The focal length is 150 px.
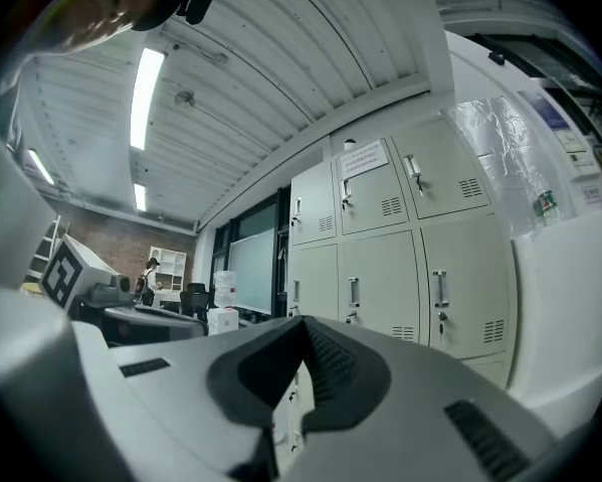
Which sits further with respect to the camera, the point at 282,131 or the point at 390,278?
the point at 282,131

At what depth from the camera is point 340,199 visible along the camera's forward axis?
66.7 cm

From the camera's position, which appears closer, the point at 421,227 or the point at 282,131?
the point at 421,227

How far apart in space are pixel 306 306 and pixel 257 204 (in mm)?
2504

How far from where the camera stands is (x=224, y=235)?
3.68 m

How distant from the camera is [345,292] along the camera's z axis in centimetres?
55.9

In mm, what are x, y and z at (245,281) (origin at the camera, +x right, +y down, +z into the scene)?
(-977, 709, 2552)

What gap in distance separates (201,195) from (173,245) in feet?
6.80

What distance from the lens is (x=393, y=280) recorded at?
0.45m

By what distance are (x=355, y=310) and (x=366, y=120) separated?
167.3 cm

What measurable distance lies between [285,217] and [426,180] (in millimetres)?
1914

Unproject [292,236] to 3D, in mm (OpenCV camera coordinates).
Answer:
(-44, -22, 822)

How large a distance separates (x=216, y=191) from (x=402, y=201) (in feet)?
10.78

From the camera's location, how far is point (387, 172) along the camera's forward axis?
0.54 m

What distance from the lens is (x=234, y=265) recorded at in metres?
2.97

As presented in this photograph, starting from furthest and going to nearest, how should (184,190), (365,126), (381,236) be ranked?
(184,190) → (365,126) → (381,236)

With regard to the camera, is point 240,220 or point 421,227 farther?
point 240,220

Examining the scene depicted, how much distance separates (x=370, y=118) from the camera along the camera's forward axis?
1.17 m

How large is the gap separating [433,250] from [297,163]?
1804 mm

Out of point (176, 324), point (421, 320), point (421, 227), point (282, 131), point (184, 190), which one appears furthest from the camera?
point (184, 190)

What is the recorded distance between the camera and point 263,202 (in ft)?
8.79

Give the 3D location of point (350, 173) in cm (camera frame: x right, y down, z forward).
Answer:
(22.9, -31.6, 65.7)

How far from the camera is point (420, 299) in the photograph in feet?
1.25
